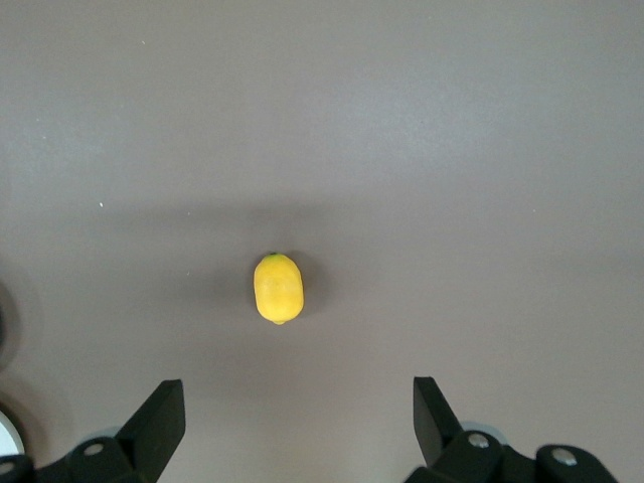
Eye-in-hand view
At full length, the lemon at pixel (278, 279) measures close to 8.7 centimeters.
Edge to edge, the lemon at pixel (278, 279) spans 5.8 centimeters.
